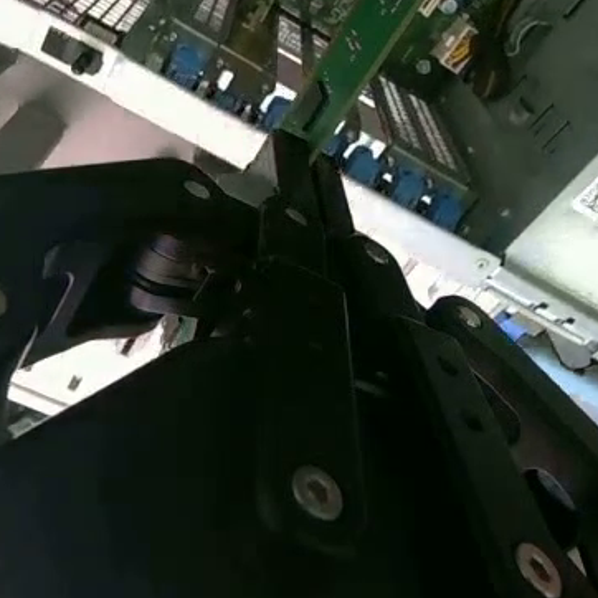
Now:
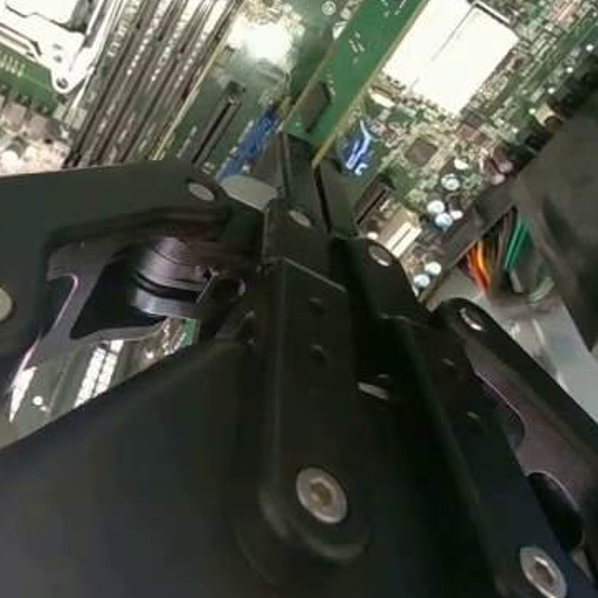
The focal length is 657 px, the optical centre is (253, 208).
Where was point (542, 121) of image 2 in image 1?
out of view
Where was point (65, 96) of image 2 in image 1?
out of view
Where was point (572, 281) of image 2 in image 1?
out of view
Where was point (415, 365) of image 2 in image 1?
on the gripper
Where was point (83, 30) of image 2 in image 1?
out of view
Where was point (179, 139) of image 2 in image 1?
out of view
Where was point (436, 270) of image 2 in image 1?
out of view
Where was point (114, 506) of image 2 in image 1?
on the gripper
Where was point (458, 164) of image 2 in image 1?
out of view
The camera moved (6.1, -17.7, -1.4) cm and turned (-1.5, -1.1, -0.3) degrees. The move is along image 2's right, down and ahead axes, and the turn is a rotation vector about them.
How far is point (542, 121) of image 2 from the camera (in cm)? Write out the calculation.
In image 1: out of view, so can't triangulate
Depth ~ 27.8 cm
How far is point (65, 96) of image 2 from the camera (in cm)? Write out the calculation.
In image 1: out of view, so can't triangulate
Depth ~ 29.4 cm
